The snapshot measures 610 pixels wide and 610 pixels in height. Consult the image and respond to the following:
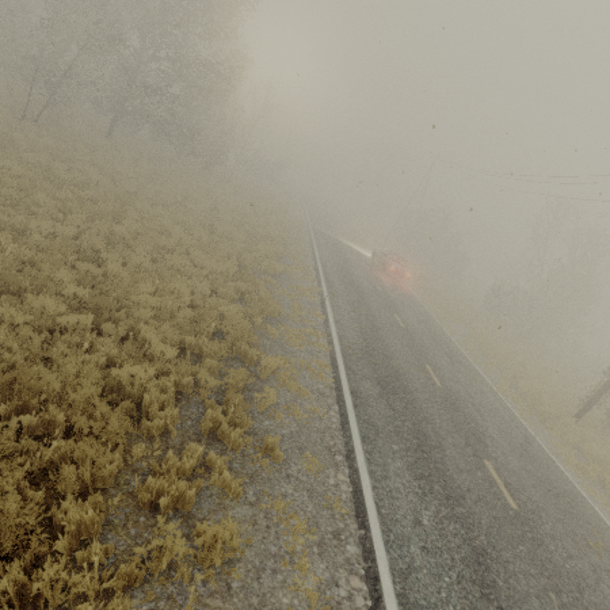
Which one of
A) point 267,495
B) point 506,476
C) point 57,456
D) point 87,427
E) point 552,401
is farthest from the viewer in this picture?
point 552,401

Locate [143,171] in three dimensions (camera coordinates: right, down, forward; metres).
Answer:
(-8.05, -6.72, 21.89)

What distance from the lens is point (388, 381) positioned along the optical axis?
12277mm

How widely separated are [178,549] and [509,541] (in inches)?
245

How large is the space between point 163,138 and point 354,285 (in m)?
16.8

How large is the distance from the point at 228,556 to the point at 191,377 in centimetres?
346

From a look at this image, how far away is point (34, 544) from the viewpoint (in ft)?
14.4

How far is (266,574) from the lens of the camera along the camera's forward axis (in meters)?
5.52

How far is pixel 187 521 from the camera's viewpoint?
5.71m

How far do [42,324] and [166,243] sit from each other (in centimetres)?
663

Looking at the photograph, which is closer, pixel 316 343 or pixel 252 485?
pixel 252 485

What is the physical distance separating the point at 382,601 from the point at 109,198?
1506 centimetres

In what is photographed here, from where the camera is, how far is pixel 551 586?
7.28m

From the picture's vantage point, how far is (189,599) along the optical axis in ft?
15.9

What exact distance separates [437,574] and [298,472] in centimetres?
256

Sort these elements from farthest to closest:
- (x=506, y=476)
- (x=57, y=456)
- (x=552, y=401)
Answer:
(x=552, y=401)
(x=506, y=476)
(x=57, y=456)

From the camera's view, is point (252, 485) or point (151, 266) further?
point (151, 266)

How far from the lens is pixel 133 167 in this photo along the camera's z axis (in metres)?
22.9

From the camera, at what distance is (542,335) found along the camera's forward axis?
31.2 m

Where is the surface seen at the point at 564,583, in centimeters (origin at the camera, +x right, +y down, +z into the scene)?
(452, 483, 751)

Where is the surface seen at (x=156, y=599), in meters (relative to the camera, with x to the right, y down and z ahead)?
(-1.53, 3.07, 4.72)

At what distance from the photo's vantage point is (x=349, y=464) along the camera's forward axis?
823cm

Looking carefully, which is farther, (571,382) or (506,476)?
(571,382)
